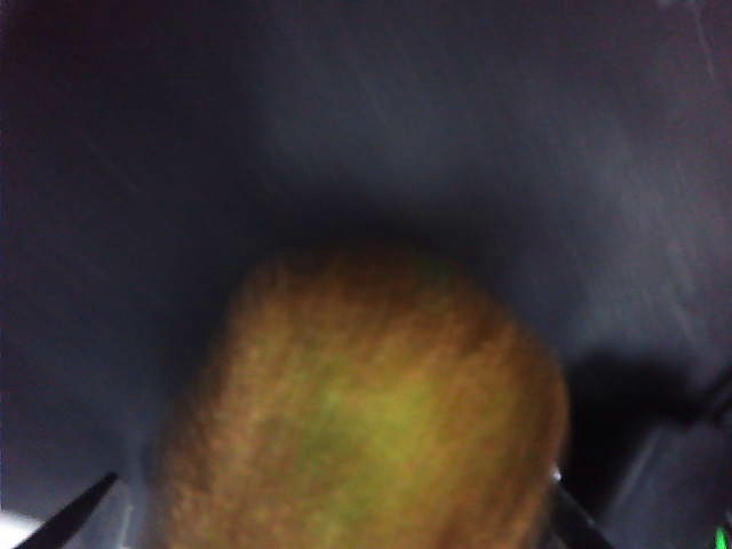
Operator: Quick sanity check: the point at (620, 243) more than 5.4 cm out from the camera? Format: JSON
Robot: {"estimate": true}
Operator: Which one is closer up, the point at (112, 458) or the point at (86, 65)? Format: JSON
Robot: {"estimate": "point at (86, 65)"}
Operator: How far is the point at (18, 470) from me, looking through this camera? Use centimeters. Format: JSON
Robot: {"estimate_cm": 11.0}
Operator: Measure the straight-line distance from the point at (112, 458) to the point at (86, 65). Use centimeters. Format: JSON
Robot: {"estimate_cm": 8.0}
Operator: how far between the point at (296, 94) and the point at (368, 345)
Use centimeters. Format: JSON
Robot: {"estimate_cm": 4.6}
